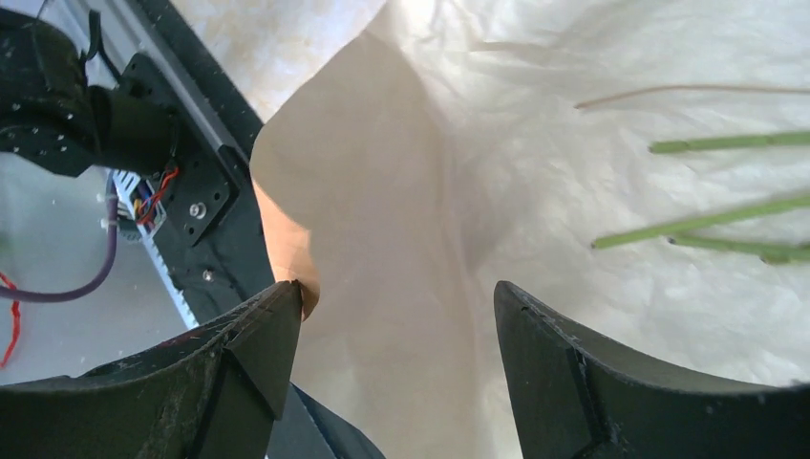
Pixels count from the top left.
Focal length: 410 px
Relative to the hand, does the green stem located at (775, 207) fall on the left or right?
right

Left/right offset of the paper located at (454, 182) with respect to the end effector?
3.4 cm to the right

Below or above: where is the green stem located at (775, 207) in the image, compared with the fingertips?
above

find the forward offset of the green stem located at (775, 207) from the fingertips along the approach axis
roughly 4.4 cm

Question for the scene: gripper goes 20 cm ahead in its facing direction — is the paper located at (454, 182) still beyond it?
no

